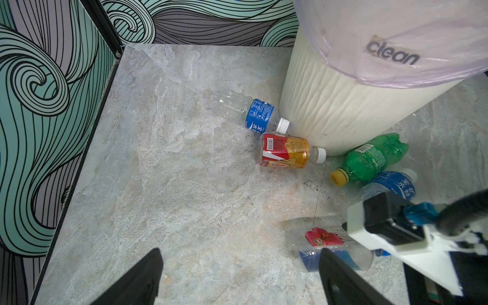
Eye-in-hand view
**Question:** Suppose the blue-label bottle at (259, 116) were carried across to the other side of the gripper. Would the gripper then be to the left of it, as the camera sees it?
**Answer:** no

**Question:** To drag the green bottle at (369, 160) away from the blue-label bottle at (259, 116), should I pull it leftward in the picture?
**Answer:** no

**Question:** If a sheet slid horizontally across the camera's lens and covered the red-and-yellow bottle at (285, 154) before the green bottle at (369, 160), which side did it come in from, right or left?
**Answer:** left

